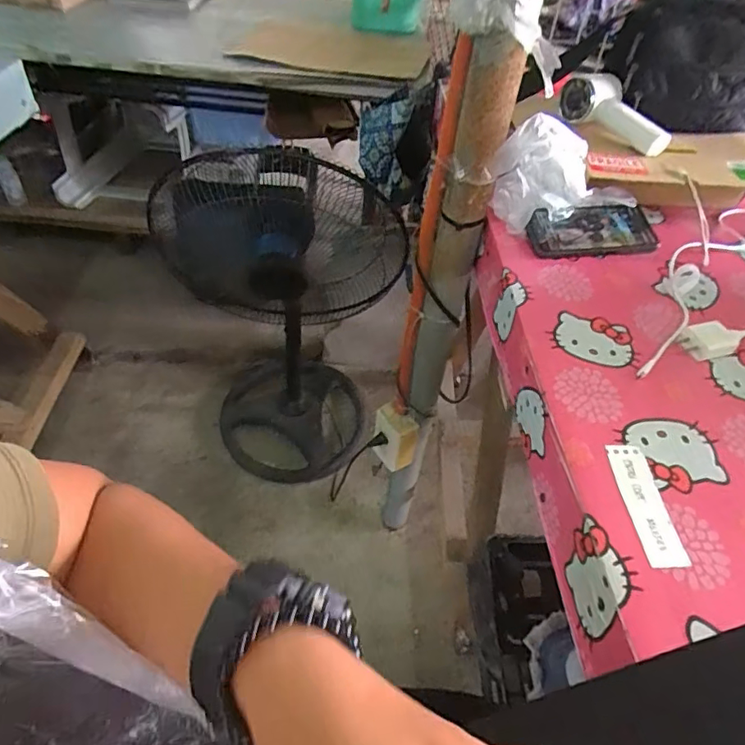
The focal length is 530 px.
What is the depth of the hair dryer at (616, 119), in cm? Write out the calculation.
Edge pixels: (561, 88), (671, 136)
Actual size parallel to the image plane ≈ 16.5 cm
Size in pixels = √((671 − 561)² + (136 − 88)²) = 120 px
Depth = focal length × actual size / size in pixels = 530 × 16.5 / 120 = 72.9 cm
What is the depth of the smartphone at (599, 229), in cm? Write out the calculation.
Edge pixels: (526, 235), (653, 230)
Actual size parallel to the image plane ≈ 16.1 cm
Size in pixels = √((653 − 526)² + (235 − 230)²) = 127 px
Depth = focal length × actual size / size in pixels = 530 × 16.1 / 127 = 67.2 cm
